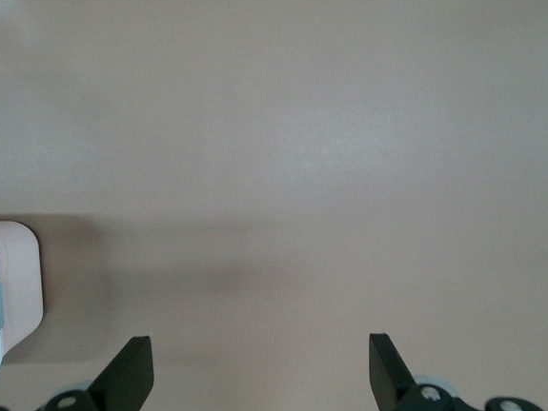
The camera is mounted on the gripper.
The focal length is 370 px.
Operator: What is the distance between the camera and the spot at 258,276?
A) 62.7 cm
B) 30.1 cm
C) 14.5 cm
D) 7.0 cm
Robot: A
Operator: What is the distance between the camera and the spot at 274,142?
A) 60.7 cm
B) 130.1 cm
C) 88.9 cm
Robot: A
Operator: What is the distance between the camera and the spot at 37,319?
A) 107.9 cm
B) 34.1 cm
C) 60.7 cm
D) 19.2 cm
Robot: C
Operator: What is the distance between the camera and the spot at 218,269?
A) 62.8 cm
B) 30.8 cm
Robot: A
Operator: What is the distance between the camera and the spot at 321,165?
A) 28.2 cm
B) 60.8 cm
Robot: B
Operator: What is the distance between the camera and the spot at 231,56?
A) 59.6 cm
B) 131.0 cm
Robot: A
